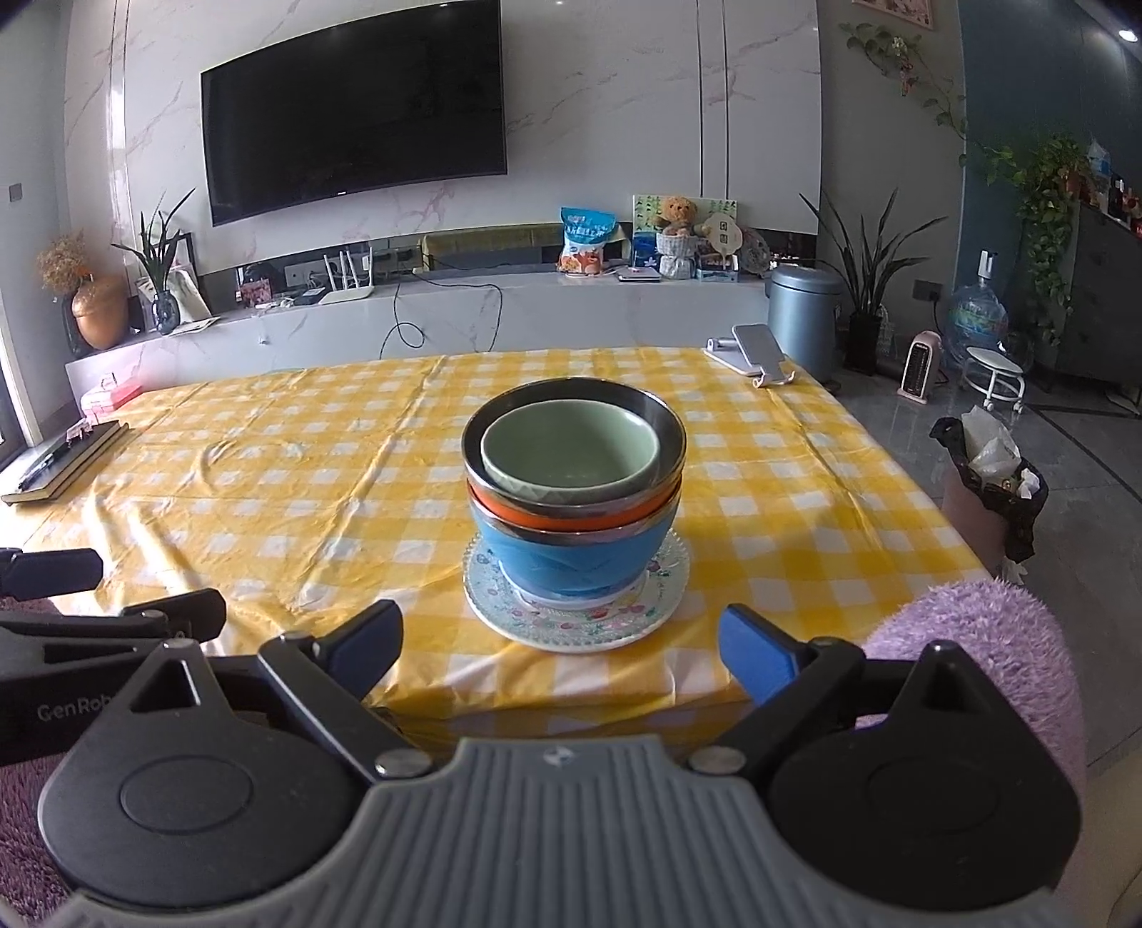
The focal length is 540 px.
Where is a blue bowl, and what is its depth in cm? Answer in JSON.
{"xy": [580, 572], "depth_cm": 28.1}
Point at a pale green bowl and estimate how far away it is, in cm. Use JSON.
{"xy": [572, 452], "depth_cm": 32.2}
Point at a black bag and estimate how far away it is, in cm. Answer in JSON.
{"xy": [1021, 513], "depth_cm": 68.3}
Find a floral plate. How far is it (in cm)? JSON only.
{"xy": [608, 626], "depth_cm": 30.2}
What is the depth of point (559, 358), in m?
0.73
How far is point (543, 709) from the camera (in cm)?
28.2
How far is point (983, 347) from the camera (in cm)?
165.3
